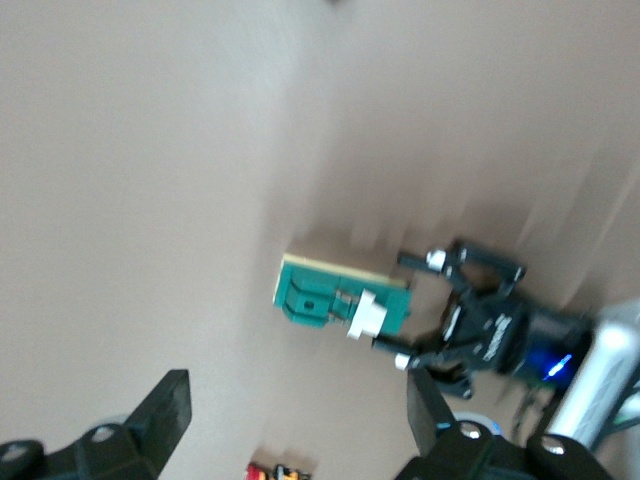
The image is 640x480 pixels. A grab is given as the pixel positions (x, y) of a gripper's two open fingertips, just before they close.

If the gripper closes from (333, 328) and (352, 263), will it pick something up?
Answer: Yes

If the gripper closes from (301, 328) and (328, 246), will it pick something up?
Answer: Yes

